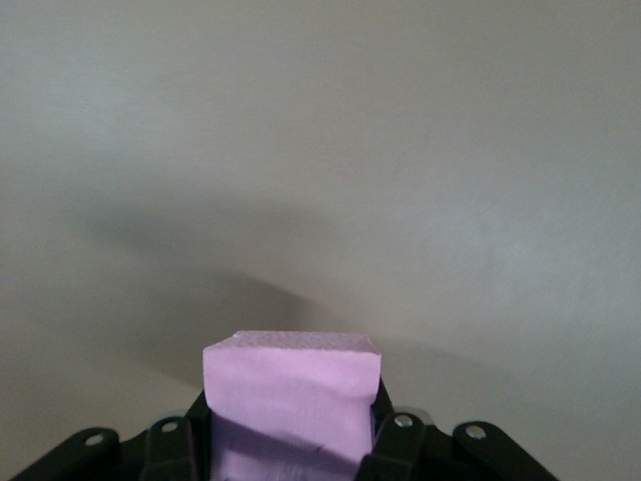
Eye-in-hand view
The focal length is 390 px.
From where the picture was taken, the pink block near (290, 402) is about 12.7 cm away.
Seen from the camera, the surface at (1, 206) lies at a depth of 25.0 cm.
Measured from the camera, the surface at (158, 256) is 24.5 cm away.
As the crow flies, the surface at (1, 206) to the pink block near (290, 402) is 24.6 cm.
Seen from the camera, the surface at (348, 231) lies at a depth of 23.9 cm.
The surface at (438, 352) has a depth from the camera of 24.0 cm.
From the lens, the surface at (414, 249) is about 23.8 cm away.
